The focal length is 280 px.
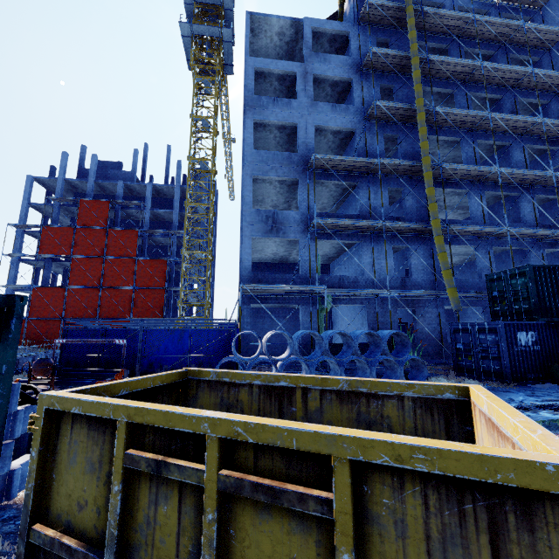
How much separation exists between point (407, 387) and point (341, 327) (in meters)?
19.8

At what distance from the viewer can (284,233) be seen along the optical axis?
17.0 metres

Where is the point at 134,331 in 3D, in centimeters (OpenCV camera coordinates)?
(-619, 223, 1197)

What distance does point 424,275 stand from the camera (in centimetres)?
1764

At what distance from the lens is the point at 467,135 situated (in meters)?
20.1

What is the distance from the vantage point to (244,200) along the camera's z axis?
17.0 meters

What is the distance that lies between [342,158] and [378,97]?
289 inches

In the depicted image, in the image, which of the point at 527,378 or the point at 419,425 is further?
the point at 527,378

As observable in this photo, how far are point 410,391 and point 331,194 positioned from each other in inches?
771

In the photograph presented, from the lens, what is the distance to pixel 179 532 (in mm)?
1780

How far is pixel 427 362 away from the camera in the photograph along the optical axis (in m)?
16.4

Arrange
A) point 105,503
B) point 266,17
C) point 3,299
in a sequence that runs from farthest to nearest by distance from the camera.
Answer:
point 266,17 → point 3,299 → point 105,503

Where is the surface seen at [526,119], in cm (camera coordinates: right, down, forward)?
(1657, -1076, 1877)

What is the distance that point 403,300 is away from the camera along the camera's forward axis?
17.2m

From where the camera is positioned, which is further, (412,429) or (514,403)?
(514,403)

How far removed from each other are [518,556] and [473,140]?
83.7ft

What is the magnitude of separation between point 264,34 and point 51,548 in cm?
2796

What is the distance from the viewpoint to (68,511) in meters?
2.17

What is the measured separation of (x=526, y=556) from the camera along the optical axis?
116 cm

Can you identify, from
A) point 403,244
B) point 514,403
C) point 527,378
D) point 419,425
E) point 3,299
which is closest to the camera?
point 419,425

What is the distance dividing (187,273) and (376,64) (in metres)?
23.3

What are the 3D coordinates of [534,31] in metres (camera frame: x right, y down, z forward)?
(19.22, -18.69, 21.09)
